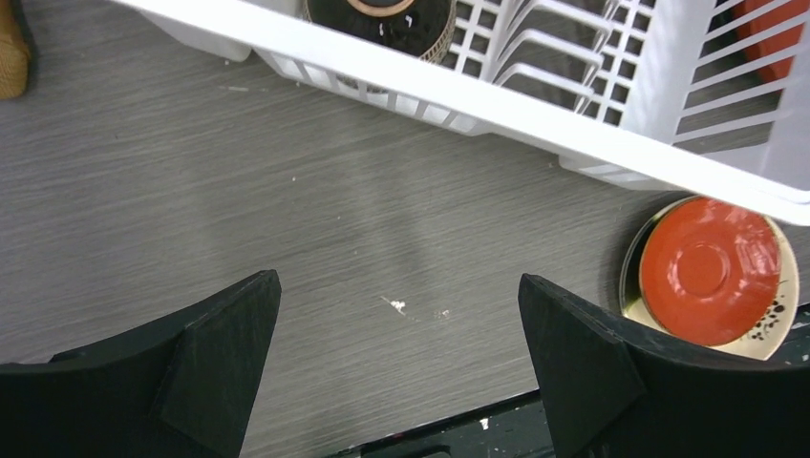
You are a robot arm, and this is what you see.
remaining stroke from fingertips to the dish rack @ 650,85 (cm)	21.8
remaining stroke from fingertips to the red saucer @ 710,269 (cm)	10.5
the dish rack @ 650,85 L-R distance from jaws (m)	right by 0.201
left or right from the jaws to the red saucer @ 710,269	right
